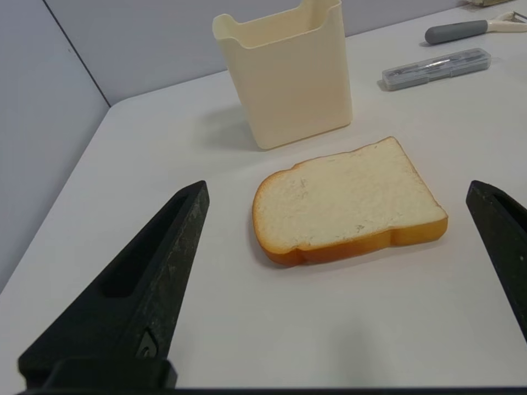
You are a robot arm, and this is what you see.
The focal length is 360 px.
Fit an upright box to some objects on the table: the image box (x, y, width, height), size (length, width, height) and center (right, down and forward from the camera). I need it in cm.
- bread slice: [253, 137, 195, 129], [12.9, 10.1, 2.2], [5.9, 0.7, 27.4] cm

